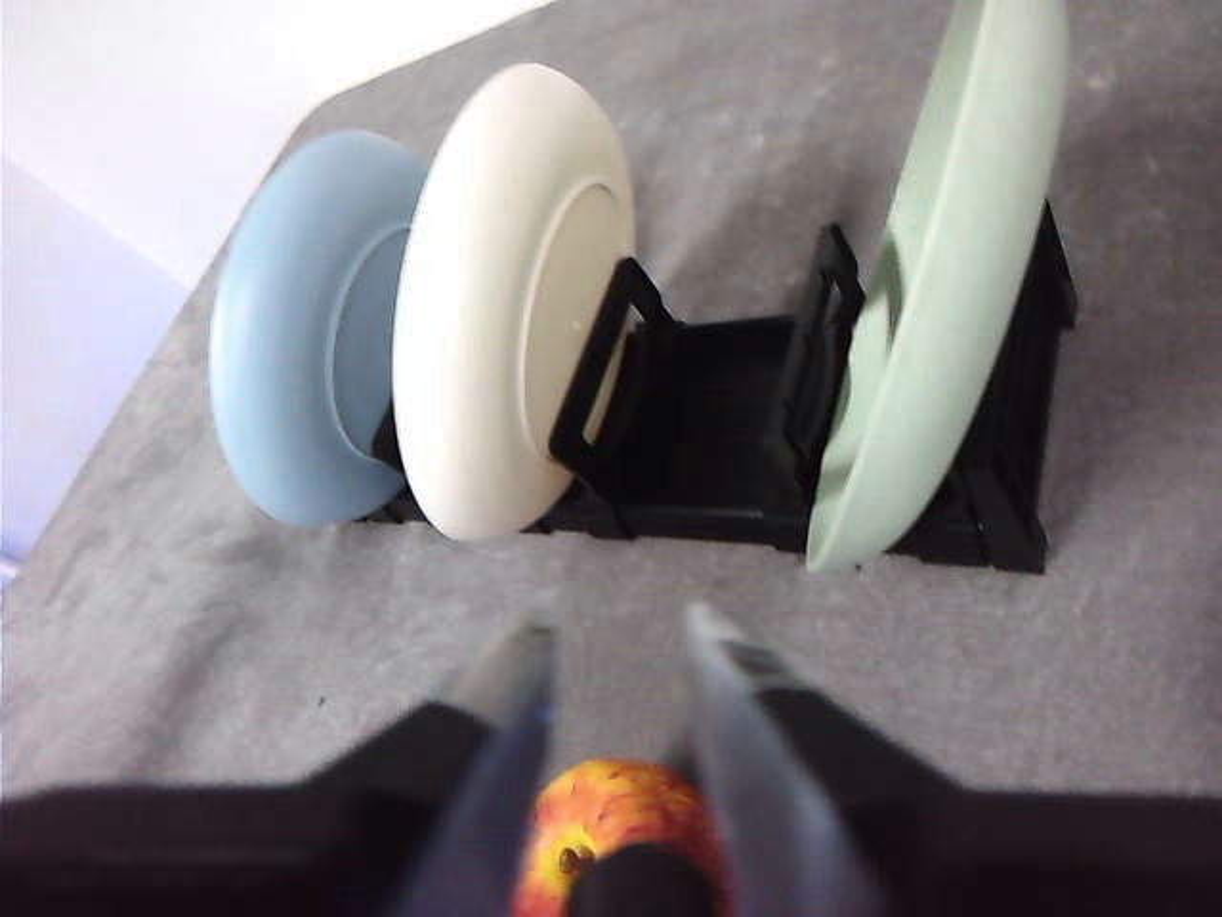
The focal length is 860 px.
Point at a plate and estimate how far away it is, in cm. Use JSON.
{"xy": [524, 230], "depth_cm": 29.7}
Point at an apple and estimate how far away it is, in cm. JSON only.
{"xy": [608, 803], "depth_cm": 27.4}
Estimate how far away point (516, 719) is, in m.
0.098
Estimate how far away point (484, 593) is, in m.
0.443
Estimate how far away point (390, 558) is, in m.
0.497
